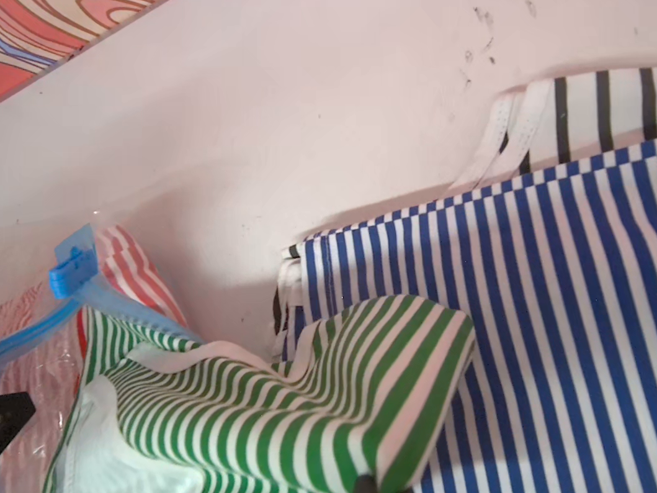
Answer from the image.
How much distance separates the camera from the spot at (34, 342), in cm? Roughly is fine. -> 36 cm
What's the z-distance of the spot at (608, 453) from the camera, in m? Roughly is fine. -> 0.15 m
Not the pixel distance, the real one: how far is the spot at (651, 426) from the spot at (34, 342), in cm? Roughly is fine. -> 42 cm
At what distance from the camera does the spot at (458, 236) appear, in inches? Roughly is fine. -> 8 in
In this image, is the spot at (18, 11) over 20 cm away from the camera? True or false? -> True
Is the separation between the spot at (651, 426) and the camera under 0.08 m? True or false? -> False
